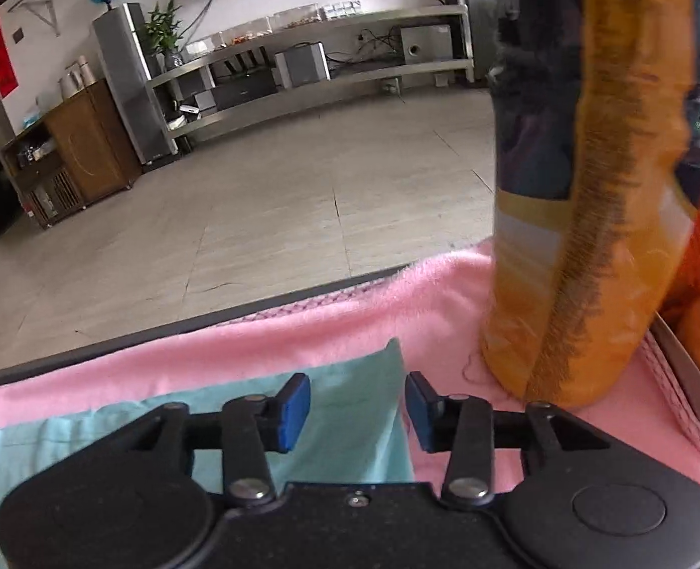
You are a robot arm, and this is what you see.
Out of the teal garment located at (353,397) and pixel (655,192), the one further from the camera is the teal garment located at (353,397).
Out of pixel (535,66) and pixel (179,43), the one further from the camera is pixel (179,43).
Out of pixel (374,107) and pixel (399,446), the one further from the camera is pixel (374,107).
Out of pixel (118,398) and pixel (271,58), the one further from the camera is pixel (271,58).
